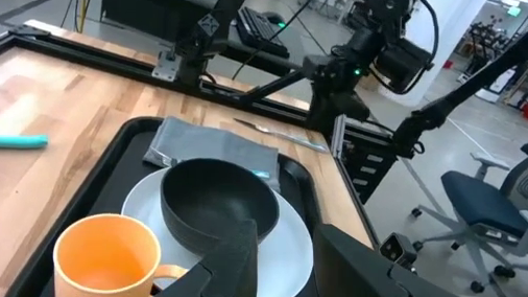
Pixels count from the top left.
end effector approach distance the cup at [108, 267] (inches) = 8.2
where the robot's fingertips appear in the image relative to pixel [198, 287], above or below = above
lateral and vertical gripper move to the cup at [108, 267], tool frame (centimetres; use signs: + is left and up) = [16.8, -15.8]
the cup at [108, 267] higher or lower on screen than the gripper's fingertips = lower
